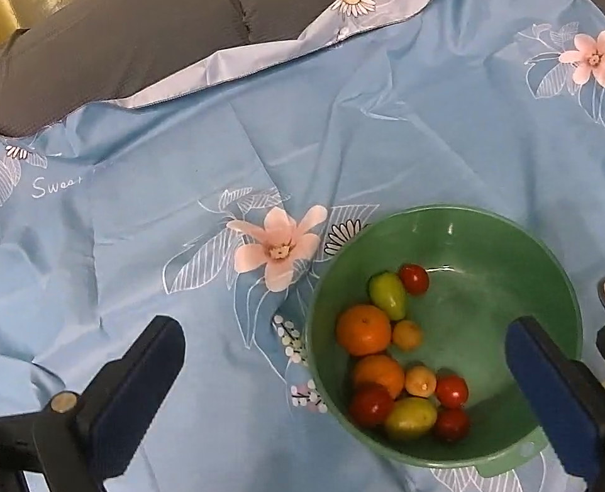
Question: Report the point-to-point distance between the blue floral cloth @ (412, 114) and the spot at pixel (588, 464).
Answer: 0.483m

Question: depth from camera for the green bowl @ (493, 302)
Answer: 0.318m

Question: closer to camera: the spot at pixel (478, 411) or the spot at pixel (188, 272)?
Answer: the spot at pixel (478, 411)

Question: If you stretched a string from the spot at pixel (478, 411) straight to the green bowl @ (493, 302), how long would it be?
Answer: 0.101m

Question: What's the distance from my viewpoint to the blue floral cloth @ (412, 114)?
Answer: 0.474m

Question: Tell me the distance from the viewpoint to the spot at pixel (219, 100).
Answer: 0.547m

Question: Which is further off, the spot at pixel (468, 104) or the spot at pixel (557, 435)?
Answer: the spot at pixel (468, 104)

